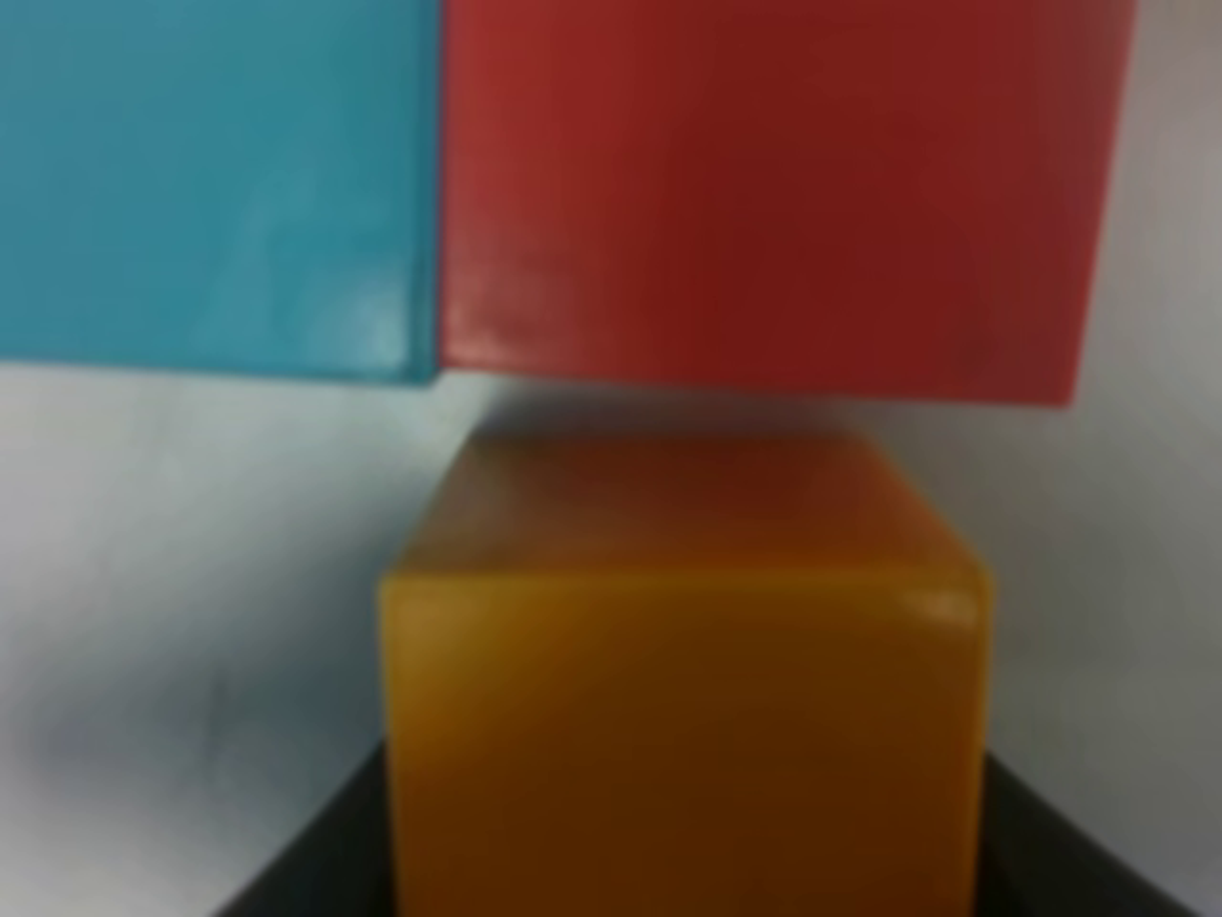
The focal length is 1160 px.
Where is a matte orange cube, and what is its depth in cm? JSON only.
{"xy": [684, 667], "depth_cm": 8.8}
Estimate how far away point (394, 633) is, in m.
0.087
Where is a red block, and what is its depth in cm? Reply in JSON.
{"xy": [774, 195], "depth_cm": 8.4}
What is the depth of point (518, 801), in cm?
9.2
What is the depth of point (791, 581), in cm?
8.5
